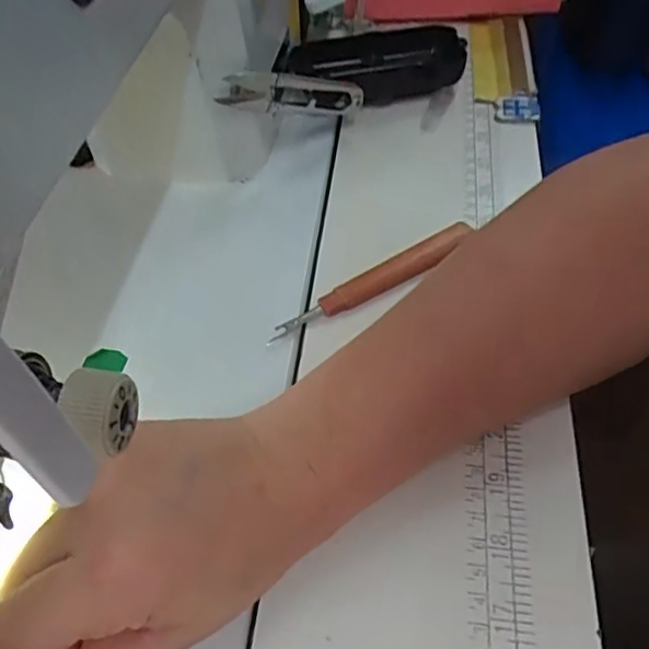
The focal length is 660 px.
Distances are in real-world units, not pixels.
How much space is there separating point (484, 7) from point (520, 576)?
412 millimetres

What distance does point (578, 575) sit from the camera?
0.237 metres

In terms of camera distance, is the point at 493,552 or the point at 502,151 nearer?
the point at 493,552

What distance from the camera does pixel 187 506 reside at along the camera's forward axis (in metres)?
0.199

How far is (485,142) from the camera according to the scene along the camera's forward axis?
40.2 centimetres

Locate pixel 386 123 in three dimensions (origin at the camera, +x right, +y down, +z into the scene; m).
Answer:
(0.040, -0.128, 0.416)

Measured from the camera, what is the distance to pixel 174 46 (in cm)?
31.4

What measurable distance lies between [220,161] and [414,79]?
157mm

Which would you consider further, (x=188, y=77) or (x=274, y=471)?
(x=188, y=77)

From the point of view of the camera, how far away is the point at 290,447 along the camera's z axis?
23.1cm

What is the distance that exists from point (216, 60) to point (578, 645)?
295 mm

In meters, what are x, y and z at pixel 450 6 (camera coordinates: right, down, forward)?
(0.093, -0.235, 0.483)

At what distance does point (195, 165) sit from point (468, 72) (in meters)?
0.202

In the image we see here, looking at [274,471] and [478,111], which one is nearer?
[274,471]

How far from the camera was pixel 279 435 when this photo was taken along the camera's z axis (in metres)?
0.234

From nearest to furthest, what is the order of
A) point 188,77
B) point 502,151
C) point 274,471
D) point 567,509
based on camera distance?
point 274,471 < point 567,509 < point 188,77 < point 502,151

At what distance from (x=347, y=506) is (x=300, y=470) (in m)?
0.024

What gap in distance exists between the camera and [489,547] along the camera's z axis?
0.245m

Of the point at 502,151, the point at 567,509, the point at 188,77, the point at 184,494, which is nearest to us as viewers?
the point at 184,494

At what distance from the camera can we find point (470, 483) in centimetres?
26.2

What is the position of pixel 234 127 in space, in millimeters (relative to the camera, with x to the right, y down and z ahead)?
(-49, -108, 361)

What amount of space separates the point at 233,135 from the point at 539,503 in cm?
24.7

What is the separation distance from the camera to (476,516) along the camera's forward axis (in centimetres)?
25.3
